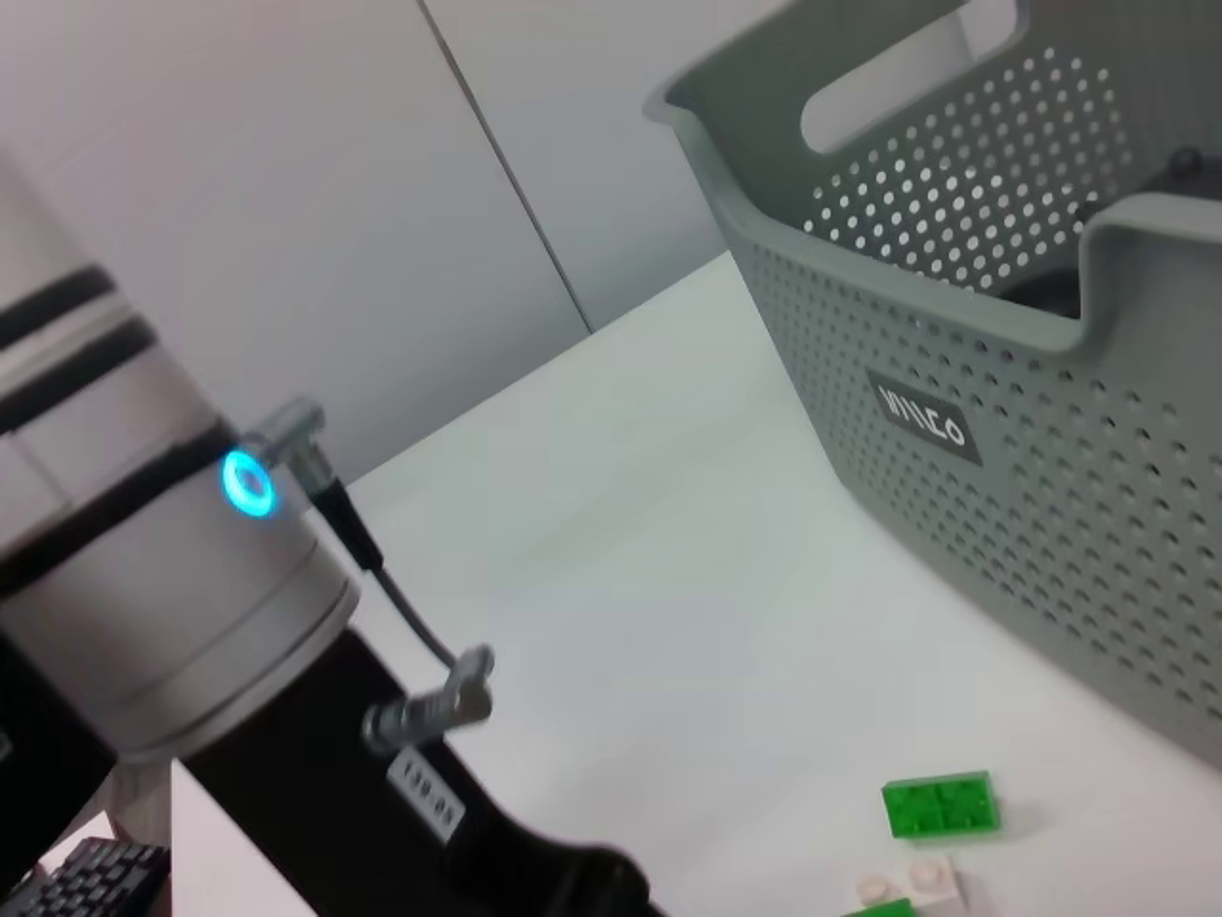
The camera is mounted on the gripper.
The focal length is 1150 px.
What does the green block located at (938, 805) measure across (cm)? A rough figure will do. Approximately 2 centimetres
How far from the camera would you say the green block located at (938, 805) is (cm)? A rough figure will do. Approximately 36 centimetres
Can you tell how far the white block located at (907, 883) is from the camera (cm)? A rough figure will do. Approximately 34 centimetres
